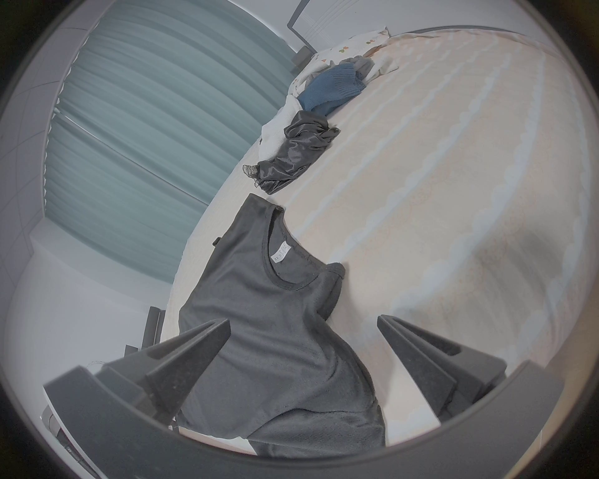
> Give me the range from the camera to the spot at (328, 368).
113 millimetres
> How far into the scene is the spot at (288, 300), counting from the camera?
181 millimetres
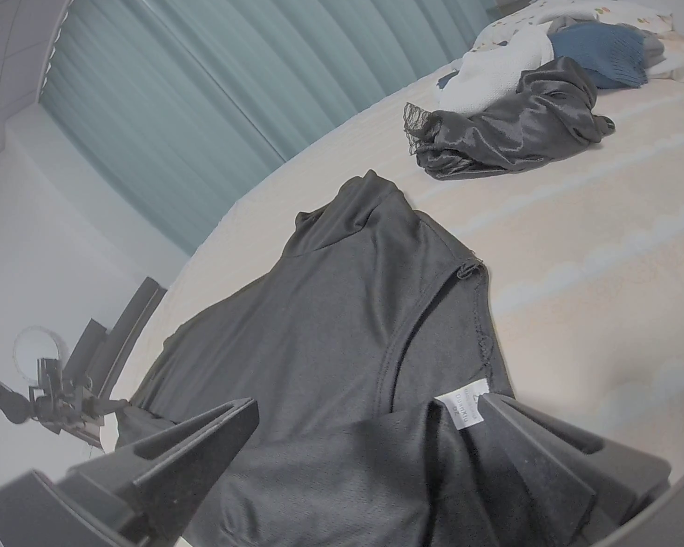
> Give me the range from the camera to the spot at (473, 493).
71 millimetres
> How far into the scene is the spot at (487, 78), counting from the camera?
187 millimetres
